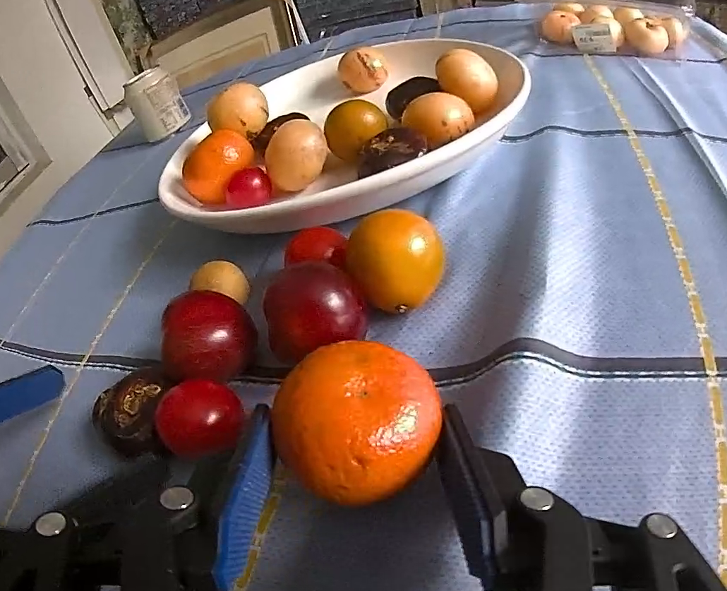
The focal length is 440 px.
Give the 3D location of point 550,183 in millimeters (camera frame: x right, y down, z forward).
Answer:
(94, -57, 200)

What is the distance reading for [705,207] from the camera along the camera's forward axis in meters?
0.160

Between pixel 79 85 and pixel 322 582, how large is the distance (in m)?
1.670

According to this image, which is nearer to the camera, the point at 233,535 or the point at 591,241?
the point at 233,535

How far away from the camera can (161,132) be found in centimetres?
46.4

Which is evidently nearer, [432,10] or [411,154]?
[411,154]

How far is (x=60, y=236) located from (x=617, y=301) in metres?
0.482

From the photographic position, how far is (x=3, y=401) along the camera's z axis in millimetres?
149

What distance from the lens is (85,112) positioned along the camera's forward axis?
3.977ft

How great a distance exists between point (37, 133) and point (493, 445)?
5.126 feet

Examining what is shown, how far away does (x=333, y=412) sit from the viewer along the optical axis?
4.01 inches

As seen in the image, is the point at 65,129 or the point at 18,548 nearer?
the point at 18,548

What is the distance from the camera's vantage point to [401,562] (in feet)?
0.350

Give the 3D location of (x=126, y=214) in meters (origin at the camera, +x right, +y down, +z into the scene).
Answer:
(-0.212, -0.074, 0.344)

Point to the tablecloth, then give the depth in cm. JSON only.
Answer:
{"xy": [608, 239], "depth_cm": 16.6}

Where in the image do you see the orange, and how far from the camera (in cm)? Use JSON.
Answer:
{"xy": [357, 422], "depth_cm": 10.0}

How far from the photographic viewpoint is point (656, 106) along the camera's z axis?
0.228 metres

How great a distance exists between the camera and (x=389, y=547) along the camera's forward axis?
0.364ft

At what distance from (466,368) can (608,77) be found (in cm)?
28.5
